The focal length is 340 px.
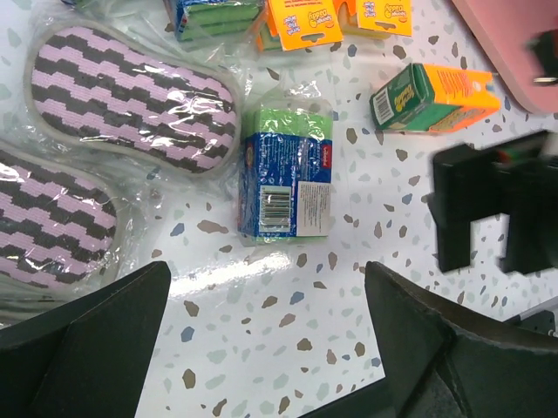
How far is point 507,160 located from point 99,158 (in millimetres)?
291

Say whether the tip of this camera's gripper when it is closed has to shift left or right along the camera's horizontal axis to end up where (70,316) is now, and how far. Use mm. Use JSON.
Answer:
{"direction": "left", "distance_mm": 46}

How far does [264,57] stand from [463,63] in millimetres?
293

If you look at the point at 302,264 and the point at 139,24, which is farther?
the point at 302,264

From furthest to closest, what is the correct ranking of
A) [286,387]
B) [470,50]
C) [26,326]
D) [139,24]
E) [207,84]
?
[470,50] > [286,387] > [139,24] > [207,84] > [26,326]

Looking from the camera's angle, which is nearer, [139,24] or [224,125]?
[224,125]

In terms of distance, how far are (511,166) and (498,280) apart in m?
0.407

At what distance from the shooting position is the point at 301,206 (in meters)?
0.303

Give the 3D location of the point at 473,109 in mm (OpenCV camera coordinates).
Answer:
(205, -111, 365)

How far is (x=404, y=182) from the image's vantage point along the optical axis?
1.418ft

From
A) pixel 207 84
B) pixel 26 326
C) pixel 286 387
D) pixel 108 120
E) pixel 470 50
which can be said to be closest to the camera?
pixel 26 326

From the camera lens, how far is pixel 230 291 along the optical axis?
34.9cm

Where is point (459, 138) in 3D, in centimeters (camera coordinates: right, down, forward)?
(24.1, -10.1, 46.6)

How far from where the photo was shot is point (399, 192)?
42.9cm

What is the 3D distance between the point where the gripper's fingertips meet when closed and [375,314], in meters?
0.049

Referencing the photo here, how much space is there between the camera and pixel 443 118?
0.383 meters

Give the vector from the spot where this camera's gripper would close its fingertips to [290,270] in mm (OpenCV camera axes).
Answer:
(15, 40, 226)

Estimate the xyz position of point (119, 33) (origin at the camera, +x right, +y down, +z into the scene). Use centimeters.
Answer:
(-12.7, -13.8, 26.0)

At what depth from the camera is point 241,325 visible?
0.355 m

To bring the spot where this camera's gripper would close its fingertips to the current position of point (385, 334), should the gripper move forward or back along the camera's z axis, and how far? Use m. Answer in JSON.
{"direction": "back", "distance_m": 0.028}

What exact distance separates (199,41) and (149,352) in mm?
289

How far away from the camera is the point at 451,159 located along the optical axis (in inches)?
7.51

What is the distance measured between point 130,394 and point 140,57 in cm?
23.9

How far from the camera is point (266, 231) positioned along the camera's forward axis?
0.954 ft

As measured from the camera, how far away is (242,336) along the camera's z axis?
0.356 metres

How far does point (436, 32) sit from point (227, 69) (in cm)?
29.4
